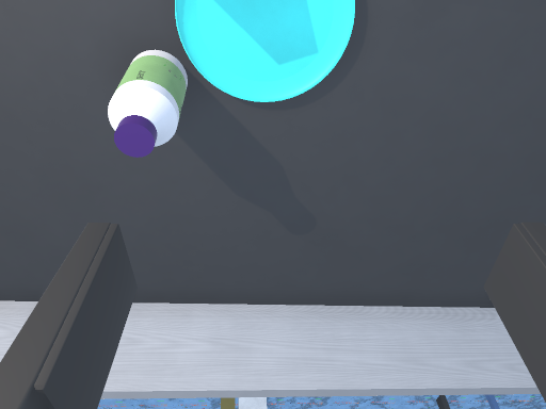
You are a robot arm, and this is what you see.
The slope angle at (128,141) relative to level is 0 deg.
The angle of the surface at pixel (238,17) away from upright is 90 deg.
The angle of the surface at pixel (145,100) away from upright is 33 deg.
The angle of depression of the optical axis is 50 deg.
